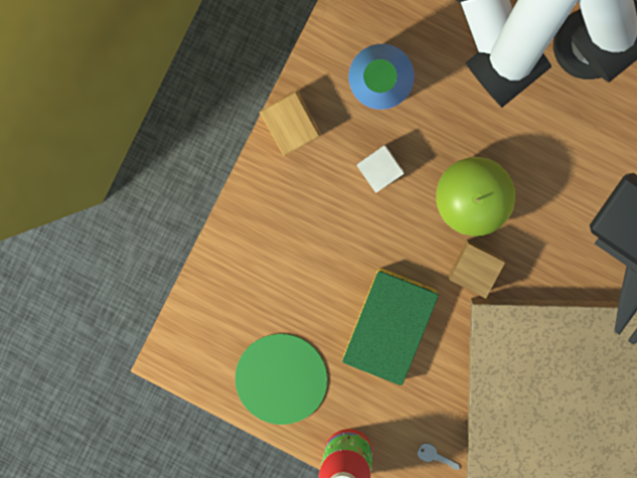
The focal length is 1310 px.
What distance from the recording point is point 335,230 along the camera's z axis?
4.463 feet

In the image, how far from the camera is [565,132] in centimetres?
133.3

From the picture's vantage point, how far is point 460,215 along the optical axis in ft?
4.208

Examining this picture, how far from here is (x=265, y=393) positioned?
138.1 centimetres

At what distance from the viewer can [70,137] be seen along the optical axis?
1.765 m

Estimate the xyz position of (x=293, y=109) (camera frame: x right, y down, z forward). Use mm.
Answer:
(-25, -130, 1314)

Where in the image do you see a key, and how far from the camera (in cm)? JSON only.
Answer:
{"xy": [433, 455], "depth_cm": 137.7}

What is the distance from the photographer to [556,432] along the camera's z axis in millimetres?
1327

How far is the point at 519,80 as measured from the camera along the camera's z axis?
3.903ft

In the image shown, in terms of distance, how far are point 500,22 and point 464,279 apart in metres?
0.272

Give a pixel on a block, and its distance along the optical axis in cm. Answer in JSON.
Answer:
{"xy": [476, 269], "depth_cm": 131.4}

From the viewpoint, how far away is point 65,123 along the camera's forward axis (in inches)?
66.84

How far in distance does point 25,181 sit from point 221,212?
0.391 m

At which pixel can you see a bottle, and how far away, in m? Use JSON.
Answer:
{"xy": [346, 467], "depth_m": 1.273}

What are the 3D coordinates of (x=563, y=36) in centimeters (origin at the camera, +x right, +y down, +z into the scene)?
(24.1, -19.9, 128.8)

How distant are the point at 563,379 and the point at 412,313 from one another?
0.166 metres
